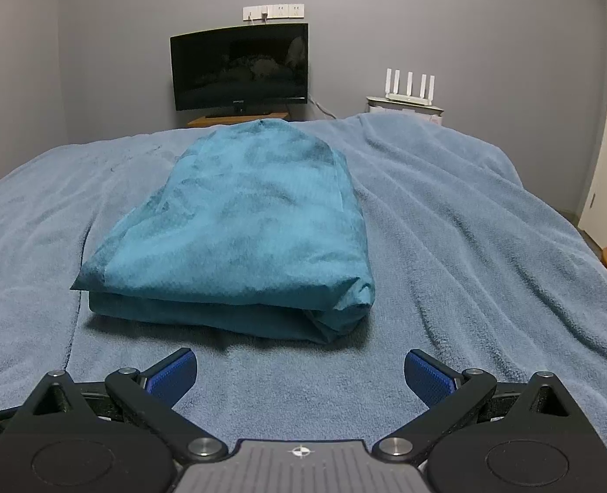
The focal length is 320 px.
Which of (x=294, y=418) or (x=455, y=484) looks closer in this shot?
(x=455, y=484)

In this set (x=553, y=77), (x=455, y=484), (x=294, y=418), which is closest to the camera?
(x=455, y=484)

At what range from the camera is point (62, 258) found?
322 millimetres

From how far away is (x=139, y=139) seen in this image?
0.827 metres

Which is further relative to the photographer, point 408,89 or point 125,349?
point 408,89

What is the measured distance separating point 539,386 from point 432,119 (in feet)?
5.522

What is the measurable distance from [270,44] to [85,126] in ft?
4.383

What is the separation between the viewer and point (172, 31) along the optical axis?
1.453 meters

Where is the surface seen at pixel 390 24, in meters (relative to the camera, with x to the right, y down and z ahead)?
(0.446, -1.184, 1.390)

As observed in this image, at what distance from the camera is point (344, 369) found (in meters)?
0.200

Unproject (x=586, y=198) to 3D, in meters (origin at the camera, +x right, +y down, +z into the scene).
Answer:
(2.031, -0.397, 1.677)

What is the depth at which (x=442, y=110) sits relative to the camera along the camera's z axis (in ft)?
4.900

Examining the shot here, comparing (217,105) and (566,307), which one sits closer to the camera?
(566,307)

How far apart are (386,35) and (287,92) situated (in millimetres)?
623

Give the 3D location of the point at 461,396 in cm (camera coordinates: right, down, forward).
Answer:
(4.1, 3.8, 7.0)

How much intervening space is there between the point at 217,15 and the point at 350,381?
1907 mm

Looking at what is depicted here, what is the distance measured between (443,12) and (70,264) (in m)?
1.925

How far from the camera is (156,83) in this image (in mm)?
1604

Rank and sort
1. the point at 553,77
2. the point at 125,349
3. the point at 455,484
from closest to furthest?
the point at 455,484, the point at 125,349, the point at 553,77

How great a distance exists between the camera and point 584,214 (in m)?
1.670

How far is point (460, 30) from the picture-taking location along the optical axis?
1.342m

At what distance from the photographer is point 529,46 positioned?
4.242ft

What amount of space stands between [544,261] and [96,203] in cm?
61.6
